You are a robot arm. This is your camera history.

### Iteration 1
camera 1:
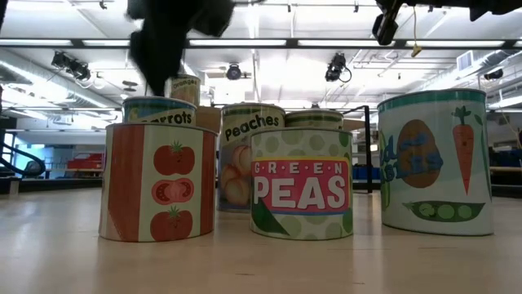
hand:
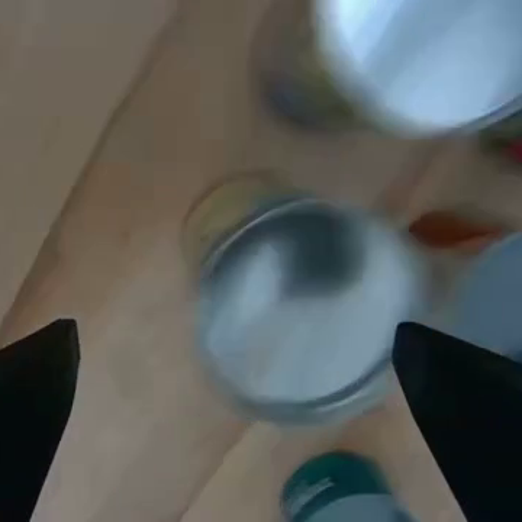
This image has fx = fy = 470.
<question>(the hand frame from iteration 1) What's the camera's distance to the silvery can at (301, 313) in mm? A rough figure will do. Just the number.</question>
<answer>140</answer>

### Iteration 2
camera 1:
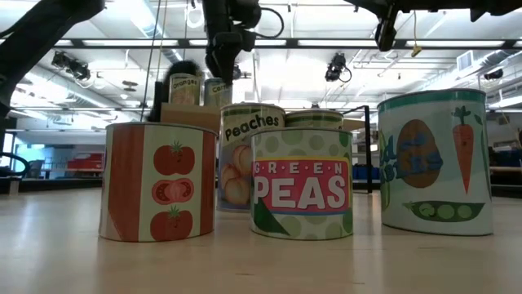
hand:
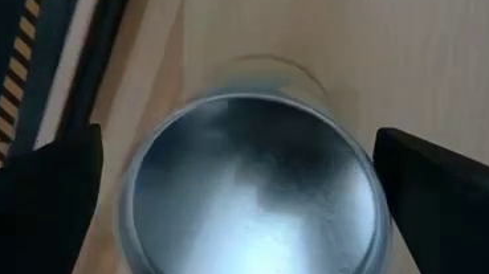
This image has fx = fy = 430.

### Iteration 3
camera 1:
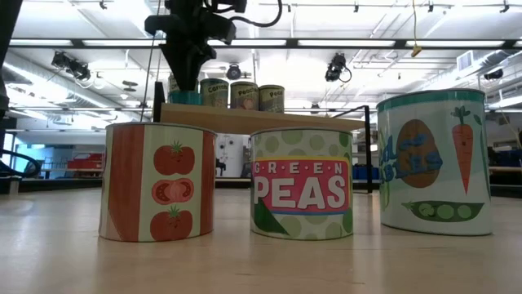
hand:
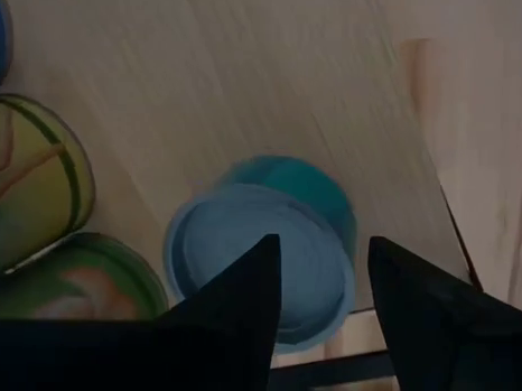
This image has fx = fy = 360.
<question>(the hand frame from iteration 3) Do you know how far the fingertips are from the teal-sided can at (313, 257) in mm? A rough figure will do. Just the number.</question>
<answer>15</answer>
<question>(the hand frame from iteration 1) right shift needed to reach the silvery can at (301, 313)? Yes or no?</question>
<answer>Yes</answer>
